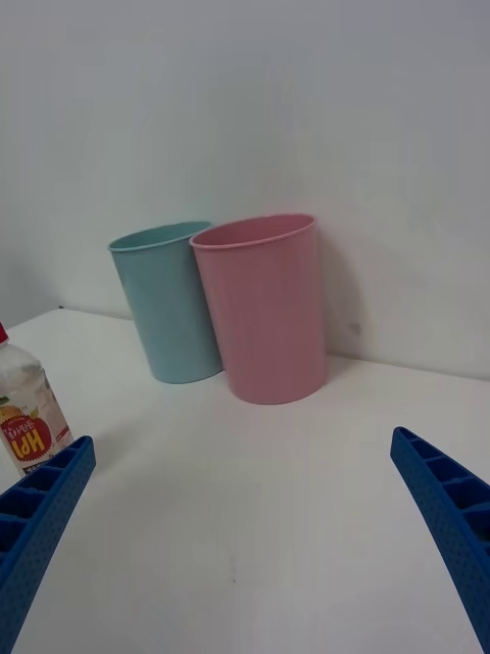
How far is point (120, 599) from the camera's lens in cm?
33.0

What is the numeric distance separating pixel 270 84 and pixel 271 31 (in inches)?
2.22

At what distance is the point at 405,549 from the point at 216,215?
1.733 feet

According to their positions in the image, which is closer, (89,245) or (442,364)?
(442,364)

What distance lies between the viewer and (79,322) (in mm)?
994

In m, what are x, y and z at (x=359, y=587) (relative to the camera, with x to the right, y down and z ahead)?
(0.092, 0.198, 0.306)

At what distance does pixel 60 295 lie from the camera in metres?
1.130

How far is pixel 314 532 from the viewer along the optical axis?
1.163ft

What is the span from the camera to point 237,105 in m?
0.554

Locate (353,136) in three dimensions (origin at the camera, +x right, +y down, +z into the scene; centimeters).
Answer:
(13.7, -23.5, 48.4)

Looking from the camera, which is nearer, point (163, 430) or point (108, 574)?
point (108, 574)

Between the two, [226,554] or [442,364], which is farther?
[442,364]

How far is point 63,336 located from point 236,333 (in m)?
0.574

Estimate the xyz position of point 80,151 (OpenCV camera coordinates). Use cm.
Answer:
(-32.4, -36.0, 80.2)

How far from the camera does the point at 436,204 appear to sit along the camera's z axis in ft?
1.517

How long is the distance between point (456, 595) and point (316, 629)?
0.343 ft

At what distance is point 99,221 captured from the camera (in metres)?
0.865

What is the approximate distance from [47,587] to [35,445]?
13.7 centimetres

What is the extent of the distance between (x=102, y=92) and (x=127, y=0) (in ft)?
0.493

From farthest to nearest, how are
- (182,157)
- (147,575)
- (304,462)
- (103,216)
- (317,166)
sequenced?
1. (103,216)
2. (182,157)
3. (317,166)
4. (304,462)
5. (147,575)

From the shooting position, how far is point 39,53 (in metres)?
0.749

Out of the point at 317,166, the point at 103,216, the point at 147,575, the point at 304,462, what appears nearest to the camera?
the point at 147,575

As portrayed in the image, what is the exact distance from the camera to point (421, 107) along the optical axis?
0.430m
